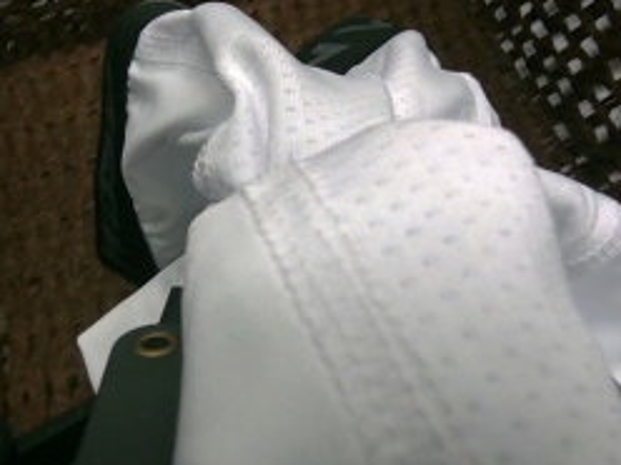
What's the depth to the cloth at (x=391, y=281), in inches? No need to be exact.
It's about 3 in away.
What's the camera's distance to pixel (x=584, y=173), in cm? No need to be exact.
It's roughly 24 cm from the lens.
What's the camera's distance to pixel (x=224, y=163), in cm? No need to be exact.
Close to 10 cm.
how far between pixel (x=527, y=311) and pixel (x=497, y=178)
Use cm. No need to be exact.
Somewhere around 2 cm.
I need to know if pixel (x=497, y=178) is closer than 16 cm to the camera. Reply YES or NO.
YES.
